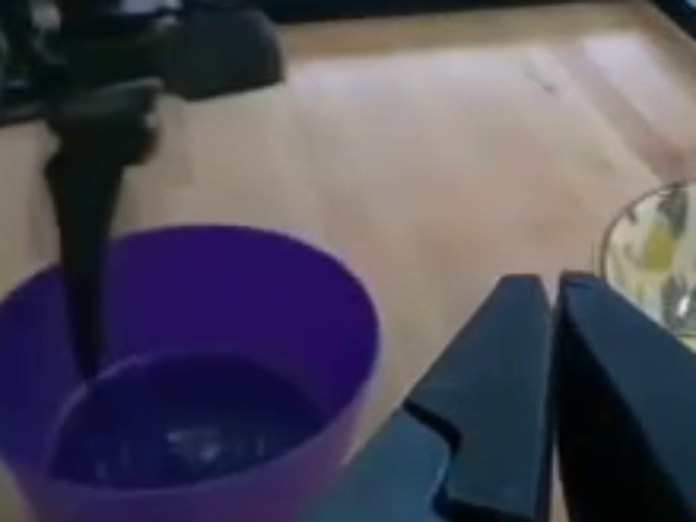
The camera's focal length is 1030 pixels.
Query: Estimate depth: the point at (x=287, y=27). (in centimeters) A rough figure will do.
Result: 62 centimeters
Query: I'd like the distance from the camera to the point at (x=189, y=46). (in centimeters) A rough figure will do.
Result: 27 centimeters
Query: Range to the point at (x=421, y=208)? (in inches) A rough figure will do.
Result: 18 inches
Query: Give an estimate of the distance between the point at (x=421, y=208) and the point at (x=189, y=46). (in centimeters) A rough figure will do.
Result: 20 centimeters
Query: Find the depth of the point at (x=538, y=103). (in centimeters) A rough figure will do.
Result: 54 centimeters
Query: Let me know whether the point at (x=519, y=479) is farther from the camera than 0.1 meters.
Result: no
